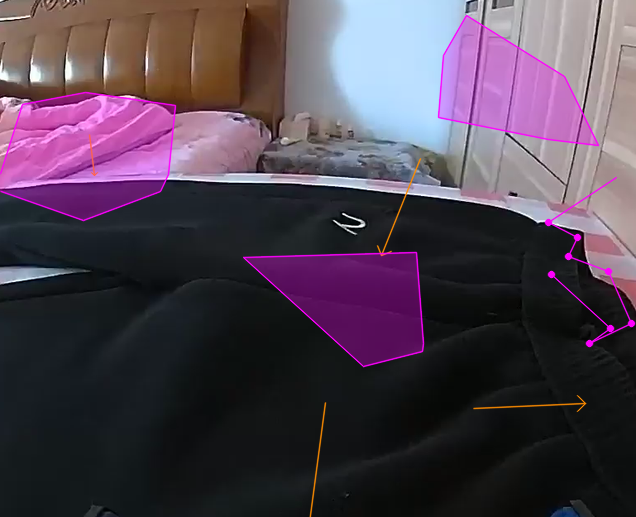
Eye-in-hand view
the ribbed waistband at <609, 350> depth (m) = 0.29
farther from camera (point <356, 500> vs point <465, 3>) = point <465, 3>
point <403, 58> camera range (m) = 1.78
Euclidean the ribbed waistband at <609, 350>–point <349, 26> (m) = 1.73
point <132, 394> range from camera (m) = 0.26
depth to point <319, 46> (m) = 1.80
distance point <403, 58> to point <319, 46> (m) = 0.30
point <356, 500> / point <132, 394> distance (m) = 0.14
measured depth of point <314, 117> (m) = 1.90
